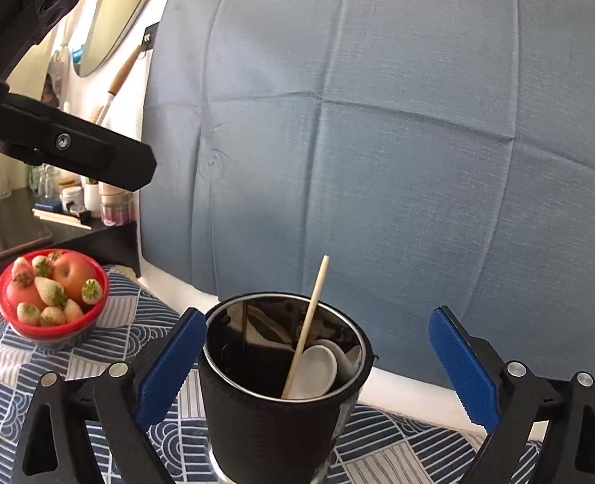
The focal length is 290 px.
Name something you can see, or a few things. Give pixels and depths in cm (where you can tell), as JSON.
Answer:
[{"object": "blue-grey fabric panel", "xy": [407, 131], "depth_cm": 25.0}, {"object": "dark side shelf", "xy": [59, 229]}, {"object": "spoon", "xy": [315, 372], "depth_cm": 19.6}, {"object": "holder", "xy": [280, 404], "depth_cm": 11.6}]

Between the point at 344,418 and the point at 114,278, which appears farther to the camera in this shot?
the point at 114,278

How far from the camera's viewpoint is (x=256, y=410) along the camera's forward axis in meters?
0.12

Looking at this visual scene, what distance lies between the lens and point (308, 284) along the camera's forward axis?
35.2 centimetres

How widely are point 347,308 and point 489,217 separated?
194 mm

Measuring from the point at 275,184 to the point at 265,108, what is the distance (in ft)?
0.31

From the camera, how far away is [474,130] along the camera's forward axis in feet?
0.71

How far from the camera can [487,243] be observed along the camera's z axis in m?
0.24

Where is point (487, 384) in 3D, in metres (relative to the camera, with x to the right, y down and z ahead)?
(0.053, 0.041, 0.059)

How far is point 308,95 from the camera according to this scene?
0.29 m

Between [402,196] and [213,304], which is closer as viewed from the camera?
[402,196]

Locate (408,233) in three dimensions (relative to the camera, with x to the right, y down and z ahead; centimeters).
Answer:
(11.3, -0.8, 27.5)

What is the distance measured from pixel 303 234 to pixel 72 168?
27.6 centimetres

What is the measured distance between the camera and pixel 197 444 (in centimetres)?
21.2

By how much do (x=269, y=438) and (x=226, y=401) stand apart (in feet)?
0.11

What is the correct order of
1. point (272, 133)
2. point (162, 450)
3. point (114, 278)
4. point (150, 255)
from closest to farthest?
1. point (162, 450)
2. point (272, 133)
3. point (114, 278)
4. point (150, 255)

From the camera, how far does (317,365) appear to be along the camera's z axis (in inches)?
7.80

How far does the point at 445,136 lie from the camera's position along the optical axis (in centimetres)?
23.3
